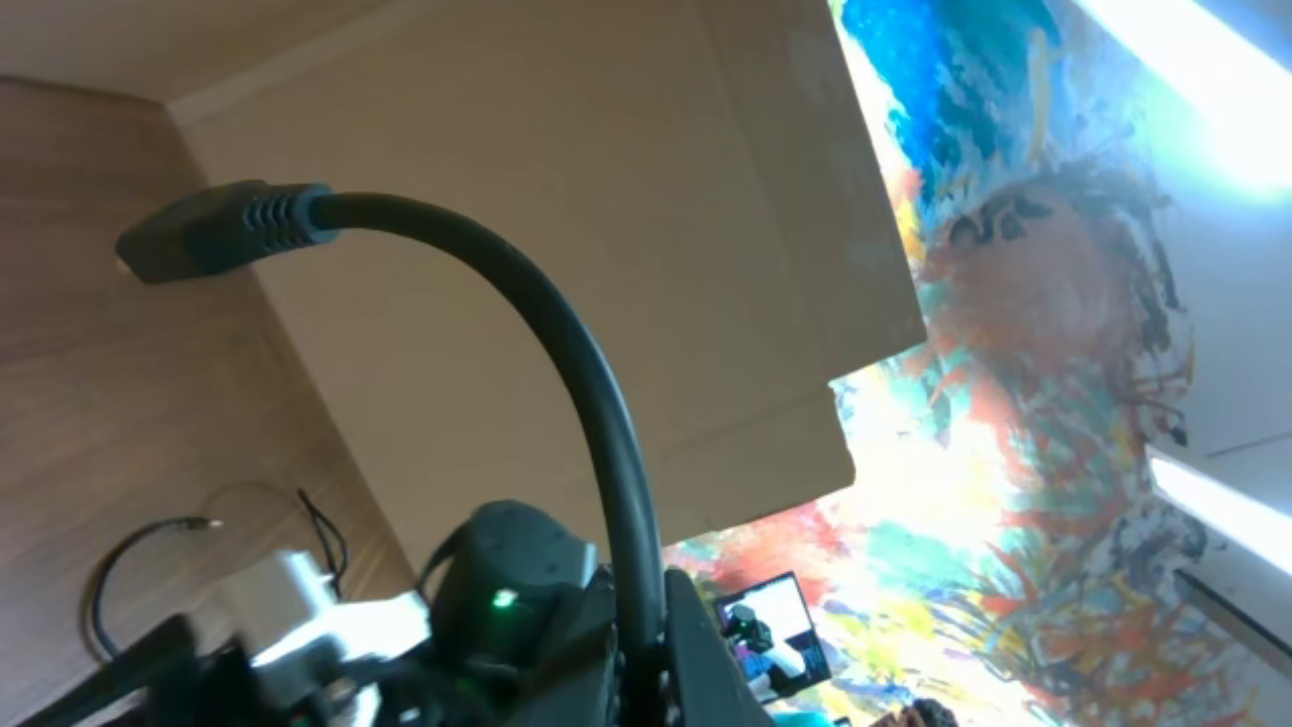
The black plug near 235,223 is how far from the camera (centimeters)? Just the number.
13.0
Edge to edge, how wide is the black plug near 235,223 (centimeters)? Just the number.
1.6
